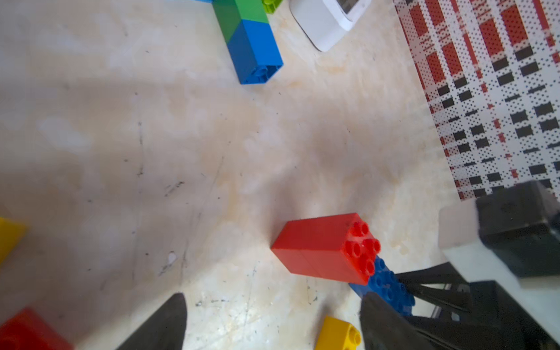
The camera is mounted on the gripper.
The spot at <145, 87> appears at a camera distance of 159 mm.
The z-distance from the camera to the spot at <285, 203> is 216 mm.
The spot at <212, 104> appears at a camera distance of 190 mm.
